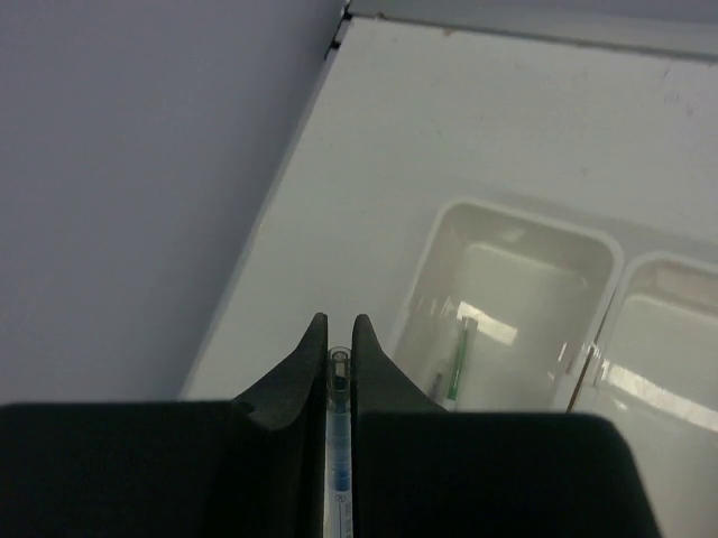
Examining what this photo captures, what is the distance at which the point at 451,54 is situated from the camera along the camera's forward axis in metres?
0.335

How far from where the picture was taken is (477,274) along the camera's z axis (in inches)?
11.43

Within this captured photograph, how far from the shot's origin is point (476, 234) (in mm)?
279

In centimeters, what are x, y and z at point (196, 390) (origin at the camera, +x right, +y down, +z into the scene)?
(-14.5, 10.1, 37.2)

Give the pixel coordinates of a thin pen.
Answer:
(339,444)

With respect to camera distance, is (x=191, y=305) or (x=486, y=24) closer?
(x=486, y=24)

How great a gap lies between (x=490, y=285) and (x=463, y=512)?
0.856ft

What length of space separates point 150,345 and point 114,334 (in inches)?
1.47

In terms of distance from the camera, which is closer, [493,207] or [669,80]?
[493,207]

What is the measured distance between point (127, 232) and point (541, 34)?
0.333 metres

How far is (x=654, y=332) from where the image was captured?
0.808 ft

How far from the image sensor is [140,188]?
31.3cm

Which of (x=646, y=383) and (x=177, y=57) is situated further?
(x=177, y=57)

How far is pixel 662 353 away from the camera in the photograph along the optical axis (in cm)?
24.3

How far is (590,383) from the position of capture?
20.8 cm

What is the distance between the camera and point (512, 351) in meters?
0.275

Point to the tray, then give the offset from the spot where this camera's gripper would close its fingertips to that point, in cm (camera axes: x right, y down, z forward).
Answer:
(539,221), offset (9.9, -5.1, 8.0)

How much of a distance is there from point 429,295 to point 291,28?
0.270m

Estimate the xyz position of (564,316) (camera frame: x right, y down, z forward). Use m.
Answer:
(0.122, 0.027, 0.267)
